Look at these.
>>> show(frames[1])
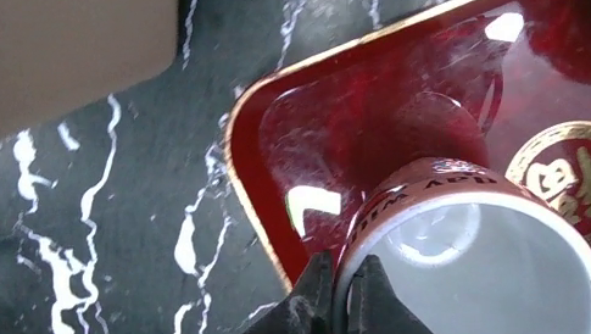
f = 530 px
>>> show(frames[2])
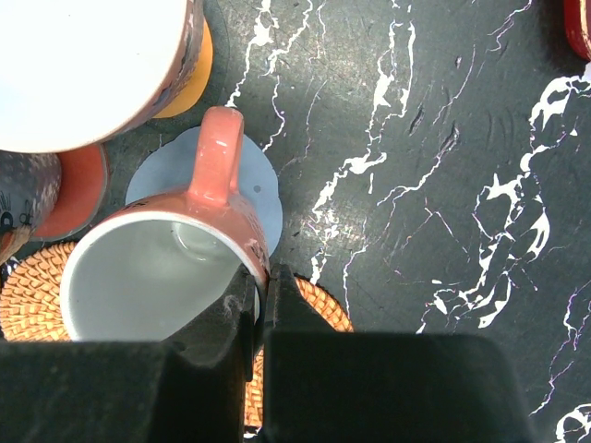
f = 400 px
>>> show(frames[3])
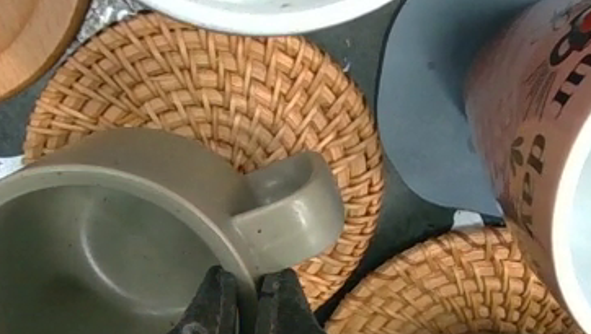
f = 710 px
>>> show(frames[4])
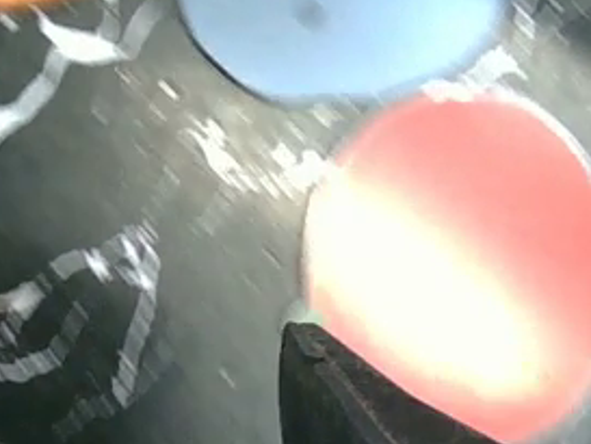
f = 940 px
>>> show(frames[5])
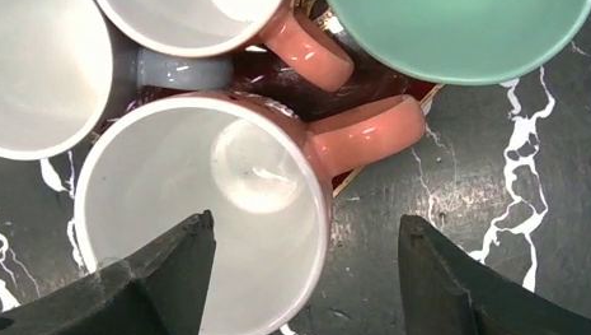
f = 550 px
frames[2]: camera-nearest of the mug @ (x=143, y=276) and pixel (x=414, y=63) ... the mug @ (x=143, y=276)
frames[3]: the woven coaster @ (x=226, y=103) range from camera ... 18.7 cm
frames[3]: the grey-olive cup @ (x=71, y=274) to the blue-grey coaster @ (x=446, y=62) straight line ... 11.3 cm
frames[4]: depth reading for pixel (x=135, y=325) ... 22.1 cm
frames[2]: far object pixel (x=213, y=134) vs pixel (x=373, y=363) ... pixel (x=213, y=134)
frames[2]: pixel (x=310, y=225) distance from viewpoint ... 22.3 cm
